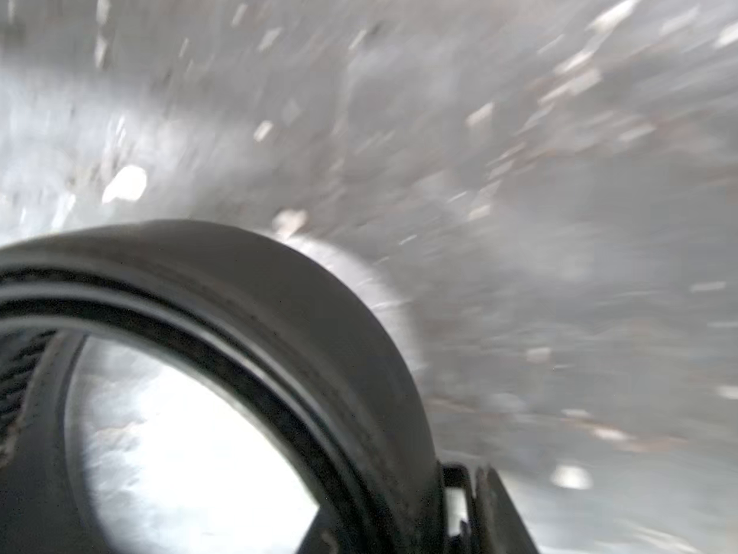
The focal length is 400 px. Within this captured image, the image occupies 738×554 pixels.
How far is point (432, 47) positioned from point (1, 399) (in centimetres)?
13.5

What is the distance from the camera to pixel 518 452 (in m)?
0.12

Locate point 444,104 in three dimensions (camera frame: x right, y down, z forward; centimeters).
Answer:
(2.3, -4.7, 11.3)

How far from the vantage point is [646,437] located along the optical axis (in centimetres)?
11.0

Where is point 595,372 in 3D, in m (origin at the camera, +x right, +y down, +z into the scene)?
(0.068, 0.027, 0.111)

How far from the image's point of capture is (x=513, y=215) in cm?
11.2

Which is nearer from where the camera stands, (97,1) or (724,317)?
(724,317)

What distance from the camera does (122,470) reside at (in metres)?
0.14

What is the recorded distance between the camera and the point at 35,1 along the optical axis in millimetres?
130

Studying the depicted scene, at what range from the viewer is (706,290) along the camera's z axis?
0.341 feet

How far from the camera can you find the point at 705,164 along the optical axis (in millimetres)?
101

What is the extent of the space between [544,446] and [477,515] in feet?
0.19

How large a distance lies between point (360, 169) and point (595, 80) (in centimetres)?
7.3

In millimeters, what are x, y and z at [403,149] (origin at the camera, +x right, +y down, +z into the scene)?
(11, -35, 116)

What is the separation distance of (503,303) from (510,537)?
6.5 cm

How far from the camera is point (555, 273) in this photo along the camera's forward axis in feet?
0.36

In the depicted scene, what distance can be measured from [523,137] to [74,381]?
0.497 ft

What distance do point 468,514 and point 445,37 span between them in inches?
4.44

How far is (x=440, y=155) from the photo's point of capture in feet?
0.37

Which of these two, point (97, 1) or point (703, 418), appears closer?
point (703, 418)
